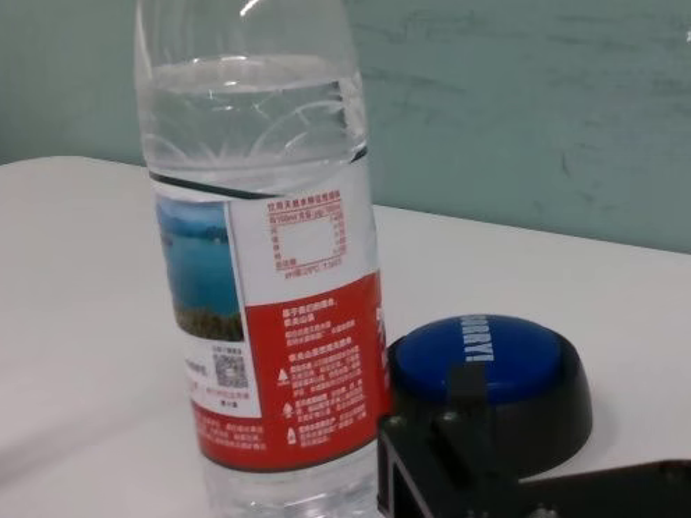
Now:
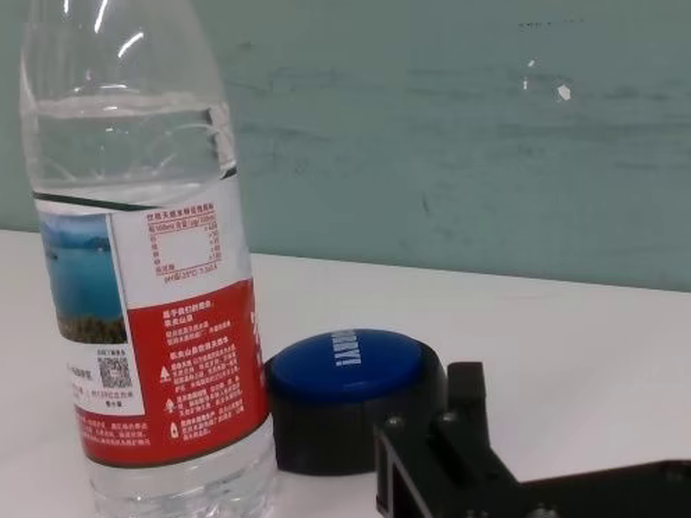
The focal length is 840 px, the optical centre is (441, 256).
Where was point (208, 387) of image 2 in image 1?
[328, 392]
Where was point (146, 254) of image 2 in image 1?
[267, 247]
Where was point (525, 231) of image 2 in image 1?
[677, 201]
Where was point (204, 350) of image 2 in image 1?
[325, 352]
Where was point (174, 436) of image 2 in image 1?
[292, 442]
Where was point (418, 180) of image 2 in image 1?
[559, 138]
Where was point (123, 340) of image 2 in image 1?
[239, 338]
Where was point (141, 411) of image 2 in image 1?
[257, 414]
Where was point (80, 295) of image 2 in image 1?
[196, 287]
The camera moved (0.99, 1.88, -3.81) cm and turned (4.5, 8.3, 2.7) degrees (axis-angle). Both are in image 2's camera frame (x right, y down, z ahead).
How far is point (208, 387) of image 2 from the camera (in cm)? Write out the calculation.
In image 1: (328, 392)
Lens distortion: small
With the camera's turn undone = (328, 392) rotated by (-4.5, -8.3, -2.7) degrees = (206, 474)
Parallax in y = 474 - 387 = 87 px
Pixels from centre = 474 - 256 = 218 px
Depth = (focal length * move down - pixels from centre * move ahead) / parallax = (840 * 1.88 - 218 * (-3.81)) / 87 = (1579.2 - (-830.58)) / 87 = 2409.78 / 87 = 27.7 cm
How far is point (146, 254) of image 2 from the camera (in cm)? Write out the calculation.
In image 1: (267, 247)
Lens distortion: small
With the camera's turn undone = (267, 247) rotated by (-4.5, -8.3, -2.7) degrees = (136, 326)
Parallax in y = 326 - 254 = 72 px
Pixels from centre = 326 - 256 = 70 px
Depth = (focal length * move down - pixels from centre * move ahead) / parallax = (840 * 1.88 - 70 * (-3.81)) / 72 = (1579.2 - (-266.7)) / 72 = 1845.9 / 72 = 25.6 cm
